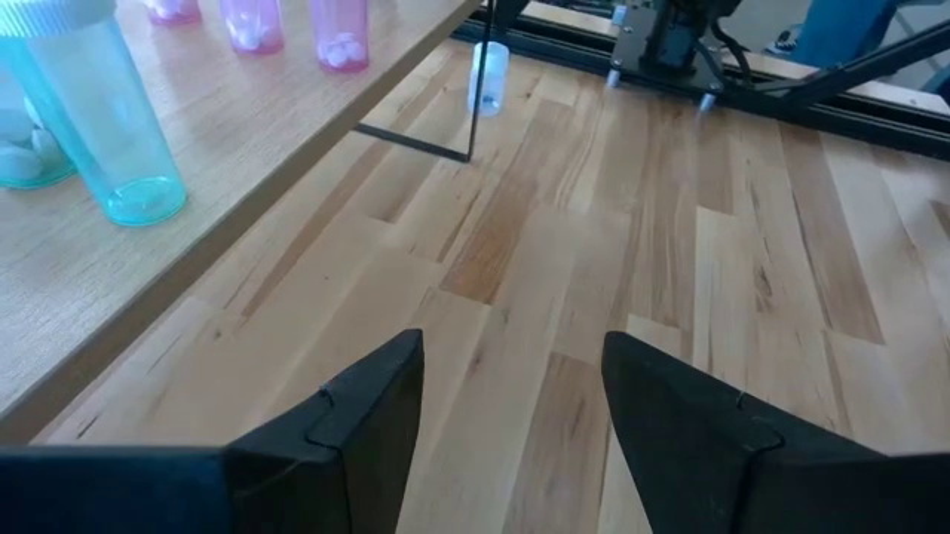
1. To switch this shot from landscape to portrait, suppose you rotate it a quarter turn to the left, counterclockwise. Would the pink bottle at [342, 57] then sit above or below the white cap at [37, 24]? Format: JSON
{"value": "above"}
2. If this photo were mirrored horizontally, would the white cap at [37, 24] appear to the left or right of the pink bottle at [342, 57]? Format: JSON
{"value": "right"}
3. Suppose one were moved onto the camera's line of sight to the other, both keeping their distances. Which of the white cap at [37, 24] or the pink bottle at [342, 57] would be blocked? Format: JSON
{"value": "the pink bottle"}
